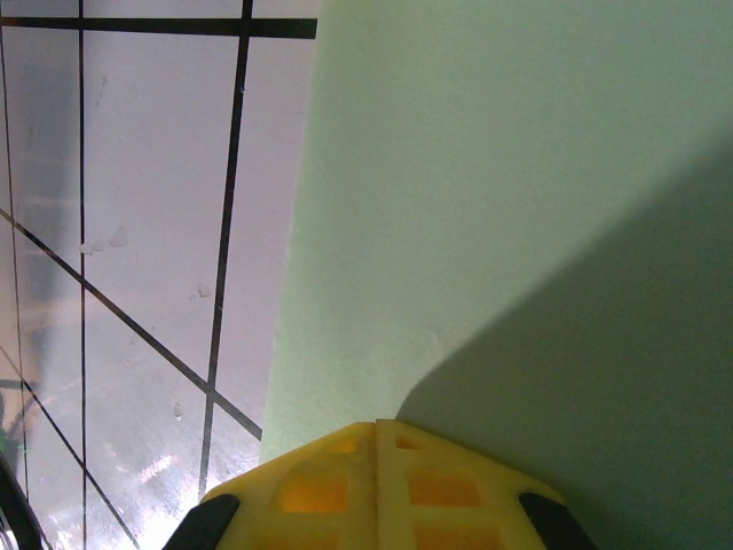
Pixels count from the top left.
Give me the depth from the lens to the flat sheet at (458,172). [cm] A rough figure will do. 8cm
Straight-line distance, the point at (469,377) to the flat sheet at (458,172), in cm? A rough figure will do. 4cm
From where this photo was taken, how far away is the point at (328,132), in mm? 94mm
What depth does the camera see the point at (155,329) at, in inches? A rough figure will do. 6in
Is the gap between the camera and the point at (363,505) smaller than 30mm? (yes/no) No
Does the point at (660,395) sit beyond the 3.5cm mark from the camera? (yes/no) Yes
